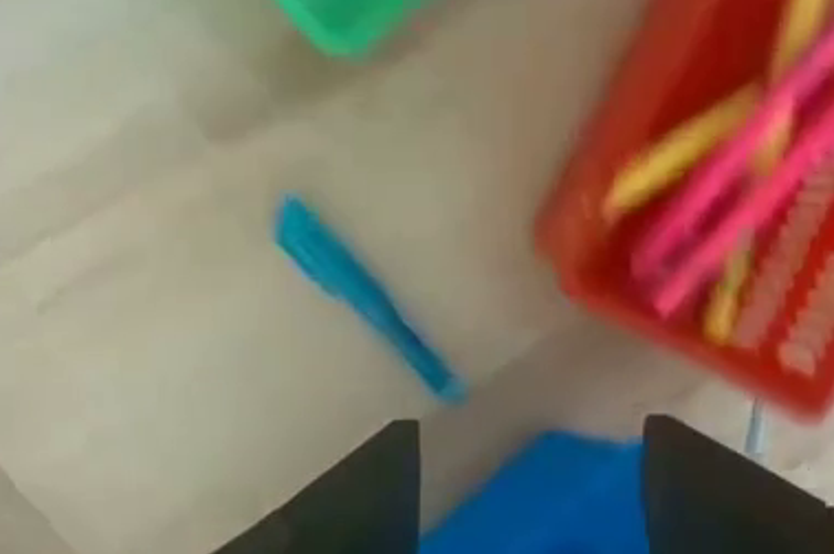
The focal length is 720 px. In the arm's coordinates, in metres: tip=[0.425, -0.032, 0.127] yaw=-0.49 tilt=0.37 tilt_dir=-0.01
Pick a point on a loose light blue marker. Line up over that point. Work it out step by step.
Loose light blue marker: at (350, 282)
Going straight down, the gripper lands at: (364, 309)
Offset right in the image ≈ -0.005 m
Offset up in the image ≈ 0.009 m
Image right, in the arm's axes = (cos(yaw), sin(yaw)) = (cos(-0.49), sin(-0.49)) = (0.882, -0.471)
Image up, in the arm's axes = (-sin(yaw), cos(yaw)) = (0.471, 0.882)
Move = offset right × image right + offset up × image up = -0.005 × (0.882, -0.471) + 0.009 × (0.471, 0.882) = (0.000, 0.010) m
Goal = tip + move = (0.425, -0.032) + (0.000, 0.010) = (0.425, -0.022) m
Distance to move = √(0.000² + 0.010²) = 0.010 m
Already lined up (within 0.02 m)? 0.010 < 0.02, so yes
